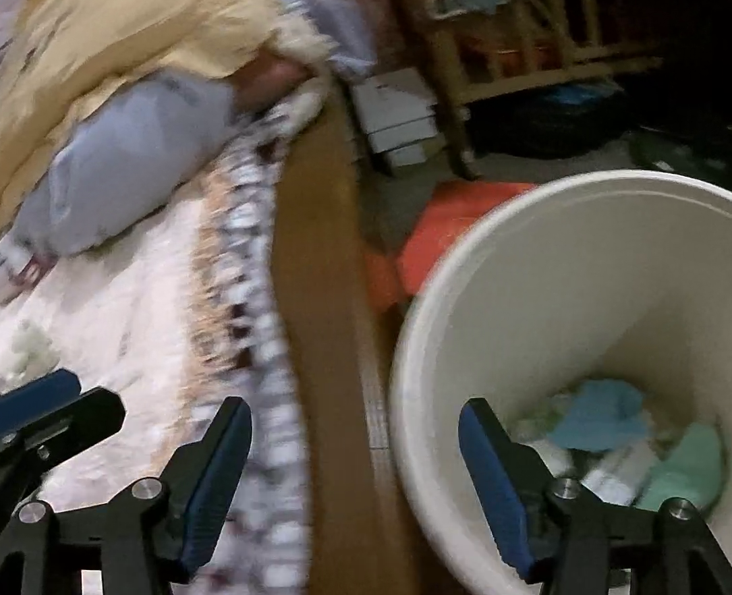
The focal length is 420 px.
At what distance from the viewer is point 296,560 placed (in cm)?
14.4

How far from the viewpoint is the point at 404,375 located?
19.8cm

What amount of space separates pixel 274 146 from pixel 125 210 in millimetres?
180

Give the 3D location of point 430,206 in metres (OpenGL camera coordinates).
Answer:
(0.130, 0.184, -0.822)

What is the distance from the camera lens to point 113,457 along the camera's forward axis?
0.211m

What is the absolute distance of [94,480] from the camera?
205mm

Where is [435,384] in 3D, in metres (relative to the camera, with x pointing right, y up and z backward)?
(0.035, -0.044, -0.206)

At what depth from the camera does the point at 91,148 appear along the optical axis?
0.339 m

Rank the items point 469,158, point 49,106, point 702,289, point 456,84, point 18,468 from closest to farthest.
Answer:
point 18,468
point 702,289
point 49,106
point 456,84
point 469,158

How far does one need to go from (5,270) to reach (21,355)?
0.352m

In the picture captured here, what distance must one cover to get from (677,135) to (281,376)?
1.132 m

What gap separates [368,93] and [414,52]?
26.4 centimetres

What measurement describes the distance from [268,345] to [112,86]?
0.349 m

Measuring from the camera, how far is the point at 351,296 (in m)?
0.248

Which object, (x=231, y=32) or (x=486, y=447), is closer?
(x=486, y=447)

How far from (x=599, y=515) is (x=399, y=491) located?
0.367 ft

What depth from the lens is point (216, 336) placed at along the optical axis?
0.828ft

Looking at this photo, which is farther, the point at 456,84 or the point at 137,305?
the point at 456,84

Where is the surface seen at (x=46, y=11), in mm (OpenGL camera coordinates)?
(-456, 419, -357)

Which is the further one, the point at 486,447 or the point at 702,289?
the point at 702,289

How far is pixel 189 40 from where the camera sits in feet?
1.079

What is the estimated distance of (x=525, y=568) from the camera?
0.203 ft

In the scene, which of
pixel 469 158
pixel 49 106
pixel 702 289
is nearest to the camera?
pixel 702 289
